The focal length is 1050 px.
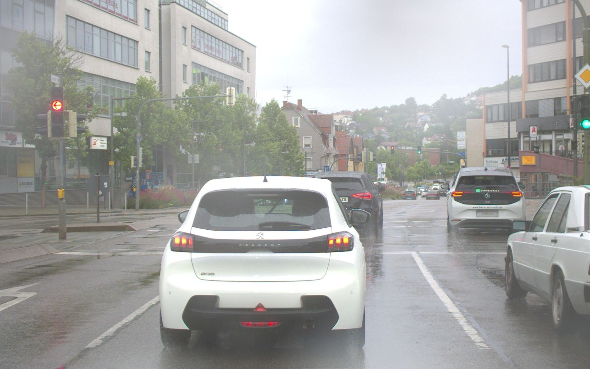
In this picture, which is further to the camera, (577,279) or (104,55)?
(104,55)

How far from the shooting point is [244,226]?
8041 mm

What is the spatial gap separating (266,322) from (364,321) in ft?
2.53

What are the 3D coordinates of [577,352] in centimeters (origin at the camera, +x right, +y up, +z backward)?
(233, -139, -860)

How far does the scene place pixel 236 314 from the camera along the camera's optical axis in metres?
7.91

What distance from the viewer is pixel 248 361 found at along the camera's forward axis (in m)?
7.85

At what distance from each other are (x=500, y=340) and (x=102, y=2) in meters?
69.5

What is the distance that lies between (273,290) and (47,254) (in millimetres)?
10999

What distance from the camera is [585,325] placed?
9016mm

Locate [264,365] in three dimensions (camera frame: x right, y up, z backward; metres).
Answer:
(-0.21, -1.37, -7.88)

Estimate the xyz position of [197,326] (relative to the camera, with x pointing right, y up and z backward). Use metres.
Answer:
(-0.73, -1.10, -8.01)

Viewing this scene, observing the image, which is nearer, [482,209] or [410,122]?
[410,122]

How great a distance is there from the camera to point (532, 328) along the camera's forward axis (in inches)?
395

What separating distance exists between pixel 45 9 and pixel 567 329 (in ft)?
194

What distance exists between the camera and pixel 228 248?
7951mm

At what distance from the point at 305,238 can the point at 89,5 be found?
221 ft

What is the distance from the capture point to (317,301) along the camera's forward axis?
7914 mm

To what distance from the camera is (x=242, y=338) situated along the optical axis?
26.0ft

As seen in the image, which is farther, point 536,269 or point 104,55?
point 104,55

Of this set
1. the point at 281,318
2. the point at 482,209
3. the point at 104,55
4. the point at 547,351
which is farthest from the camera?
the point at 104,55

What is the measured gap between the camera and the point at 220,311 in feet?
25.9

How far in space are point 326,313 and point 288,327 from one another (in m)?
0.30

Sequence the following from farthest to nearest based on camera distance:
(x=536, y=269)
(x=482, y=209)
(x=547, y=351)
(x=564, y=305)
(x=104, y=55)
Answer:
(x=104, y=55) → (x=482, y=209) → (x=536, y=269) → (x=564, y=305) → (x=547, y=351)
